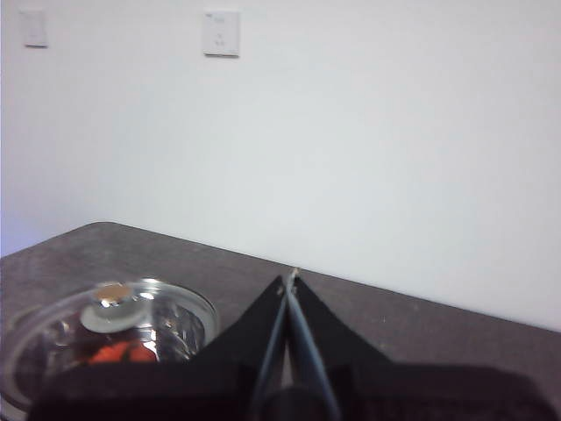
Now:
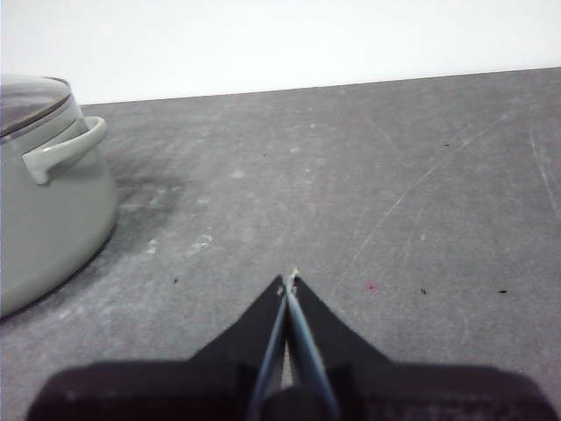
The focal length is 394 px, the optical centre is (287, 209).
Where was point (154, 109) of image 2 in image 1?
[256, 269]
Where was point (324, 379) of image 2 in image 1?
on the gripper
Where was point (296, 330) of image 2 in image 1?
on the gripper
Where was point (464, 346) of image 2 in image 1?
out of view
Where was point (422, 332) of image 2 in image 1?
out of view
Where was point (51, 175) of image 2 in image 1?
hidden
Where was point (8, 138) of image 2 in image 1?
hidden
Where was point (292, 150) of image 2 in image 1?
hidden
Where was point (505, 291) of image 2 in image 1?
out of view
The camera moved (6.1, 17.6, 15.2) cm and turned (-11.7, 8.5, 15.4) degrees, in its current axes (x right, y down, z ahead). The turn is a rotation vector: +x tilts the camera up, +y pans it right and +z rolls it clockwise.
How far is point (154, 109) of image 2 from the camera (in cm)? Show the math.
Match in image 1: (256, 269)
Lens distortion: small
With the camera's turn undone = (256, 269) rotated by (11.7, -8.5, -15.4) degrees = (204, 203)
Disparity in y = 203 - 109 = 94 px
Pixels from centre = 203 - 209 = -6 px
Depth = (focal length * move down - pixels from centre * move ahead) / disparity = (394 * 17.6 - (-6) * 15.2) / 94 = (6934.4 - (-91.2)) / 94 = 7025.6 / 94 = 74.7 cm
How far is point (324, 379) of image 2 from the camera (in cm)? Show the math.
Match in image 1: it moves with the camera, so can't triangulate
Depth ≈ 7.6 cm
